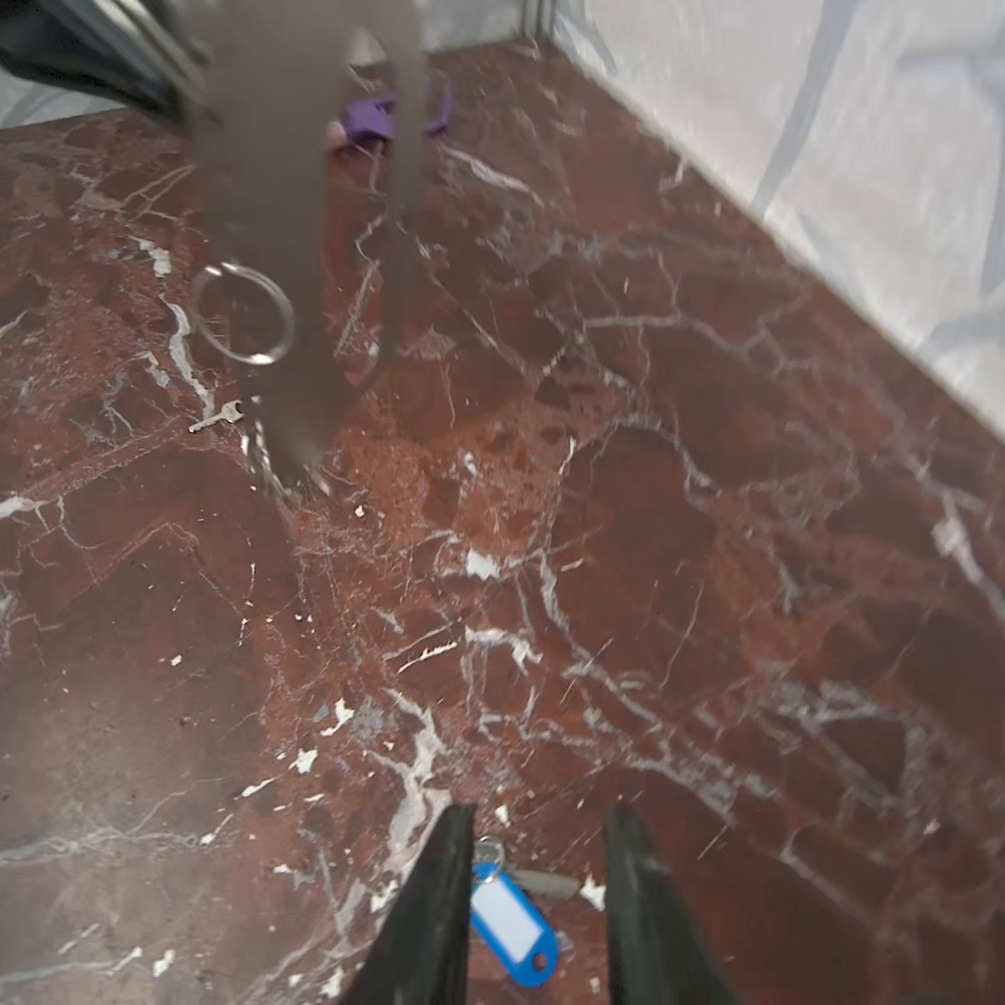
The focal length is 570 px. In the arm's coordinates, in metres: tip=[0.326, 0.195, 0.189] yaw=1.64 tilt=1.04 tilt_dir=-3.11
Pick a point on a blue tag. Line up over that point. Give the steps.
Blue tag: at (505, 915)
Spot straight below the gripper: (501, 870)
Offset right in the picture ≈ 0.002 m
Offset up in the picture ≈ -0.015 m
Picture right, in the arm's axes = (cos(yaw), sin(yaw)) = (cos(1.64), sin(1.64)) = (-0.069, 0.998)
Picture up, in the arm's axes = (-sin(yaw), cos(yaw)) = (-0.998, -0.069)
Move = offset right × picture right + offset up × picture up = 0.002 × (-0.069, 0.998) + (-0.015) × (-0.998, -0.069) = (0.015, 0.003) m
Goal = tip + move = (0.326, 0.195) + (0.015, 0.003) = (0.341, 0.198) m
Length of the move = √(0.015² + 0.003²) = 0.015 m
Lined up to begin with (within 0.02 m)? 0.015 < 0.02, so yes
